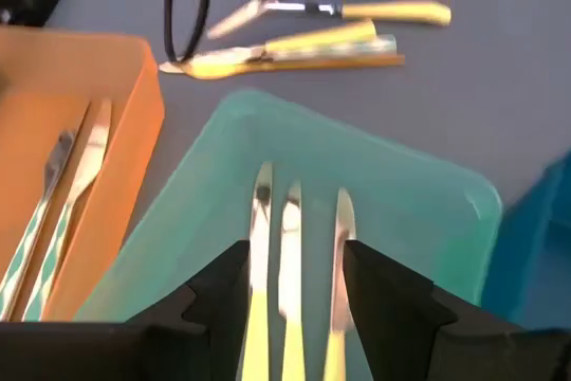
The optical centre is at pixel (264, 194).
<question>Relative to the camera, where is the silver blade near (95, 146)? Axes are x forward, y right, z up; units are m.</question>
<answer>0.298, -0.147, 0.042</answer>
